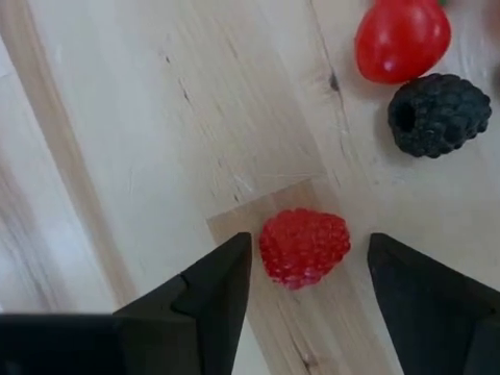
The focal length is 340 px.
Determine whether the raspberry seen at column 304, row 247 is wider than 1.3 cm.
Yes

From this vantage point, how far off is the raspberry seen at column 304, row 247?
Roughly 8.9 cm.

